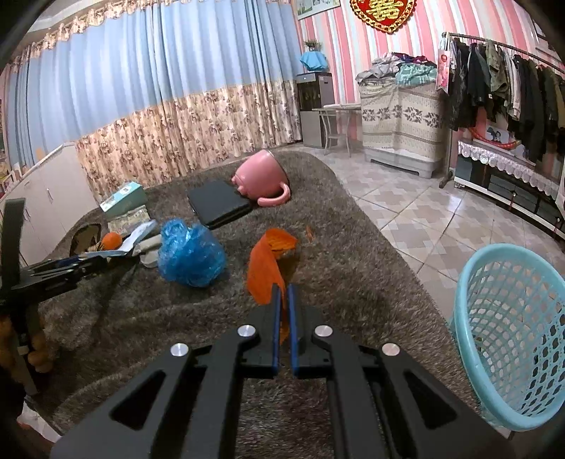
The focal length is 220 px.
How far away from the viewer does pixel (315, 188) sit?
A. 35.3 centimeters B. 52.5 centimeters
A
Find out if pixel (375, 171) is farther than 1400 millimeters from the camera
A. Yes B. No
A
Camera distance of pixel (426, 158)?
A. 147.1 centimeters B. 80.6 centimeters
A
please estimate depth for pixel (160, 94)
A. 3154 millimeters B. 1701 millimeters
B
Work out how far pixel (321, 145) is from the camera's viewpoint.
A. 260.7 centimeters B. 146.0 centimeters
A
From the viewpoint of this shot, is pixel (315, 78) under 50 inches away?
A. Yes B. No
B
